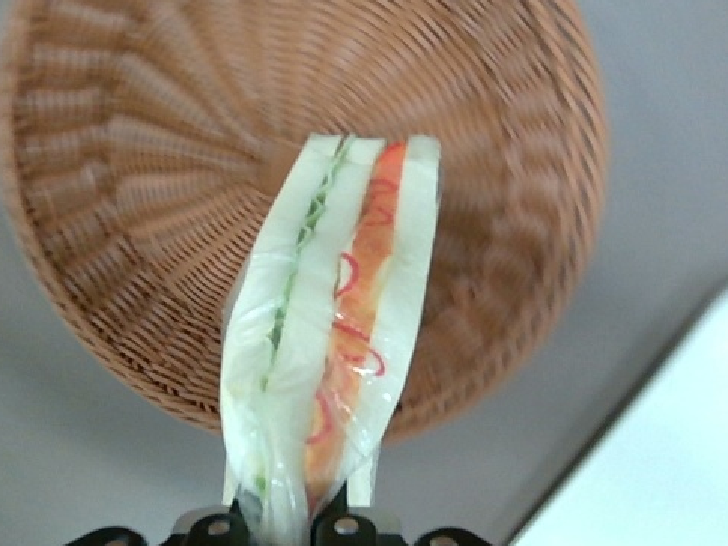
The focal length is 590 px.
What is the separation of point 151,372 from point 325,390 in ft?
0.717

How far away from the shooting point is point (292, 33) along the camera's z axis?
11.54 inches

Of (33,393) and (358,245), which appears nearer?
(358,245)

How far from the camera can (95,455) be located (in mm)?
410

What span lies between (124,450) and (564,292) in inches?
12.51

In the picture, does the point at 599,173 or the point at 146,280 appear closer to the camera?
the point at 599,173

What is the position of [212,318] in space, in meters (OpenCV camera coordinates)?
(-0.091, 0.027, 0.346)

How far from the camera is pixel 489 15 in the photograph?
10.38 inches

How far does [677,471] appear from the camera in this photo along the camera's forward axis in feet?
1.154

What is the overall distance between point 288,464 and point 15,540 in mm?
445

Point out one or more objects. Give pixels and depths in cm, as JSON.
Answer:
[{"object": "triangular pale-bread sandwich wedge", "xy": [333, 339], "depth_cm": 14.4}, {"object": "round reddish-brown woven wicker basket", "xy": [131, 122], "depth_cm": 31.8}]

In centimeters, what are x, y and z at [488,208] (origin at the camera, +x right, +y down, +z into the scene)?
(6.4, -3.3, 30.6)

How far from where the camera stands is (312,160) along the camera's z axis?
8.04 inches

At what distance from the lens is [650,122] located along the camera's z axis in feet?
0.975

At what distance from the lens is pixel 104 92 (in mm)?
310

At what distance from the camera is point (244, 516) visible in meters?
0.123

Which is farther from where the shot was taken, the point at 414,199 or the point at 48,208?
the point at 48,208

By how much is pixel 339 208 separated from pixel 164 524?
0.347m
